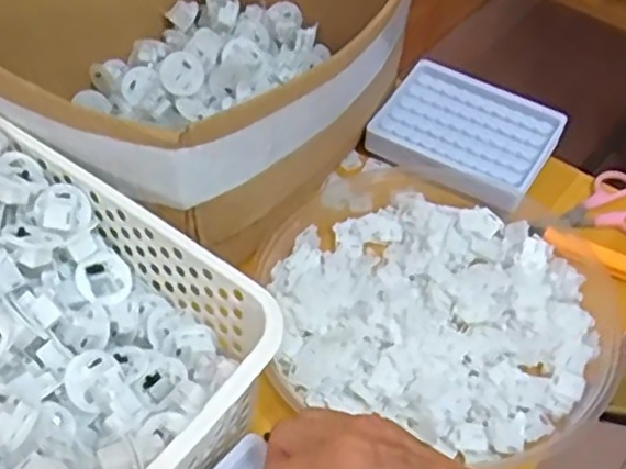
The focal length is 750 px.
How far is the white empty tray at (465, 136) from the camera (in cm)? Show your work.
Edge pixels: (387, 99), (541, 168)
Physical size ~ 13.4 cm
Apparent size = sqrt((541 - 387)**2 + (168 - 99)**2) = 169 px
Distance from the camera = focal length * physical size / apparent size = 750 * 13.4 / 169 = 59.5 cm
